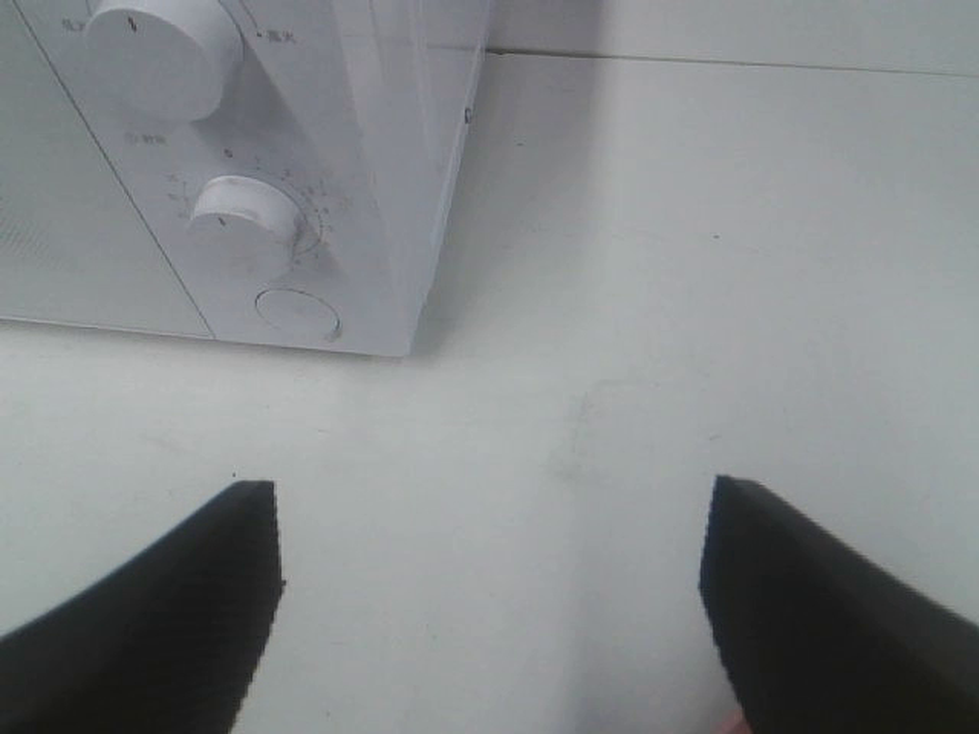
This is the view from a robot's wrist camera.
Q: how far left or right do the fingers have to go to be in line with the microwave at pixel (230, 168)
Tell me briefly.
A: 0.085m to the left to line up with the microwave.
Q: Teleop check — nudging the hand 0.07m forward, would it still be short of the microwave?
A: Yes.
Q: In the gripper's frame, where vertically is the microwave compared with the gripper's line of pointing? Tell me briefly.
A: 0.033m up.
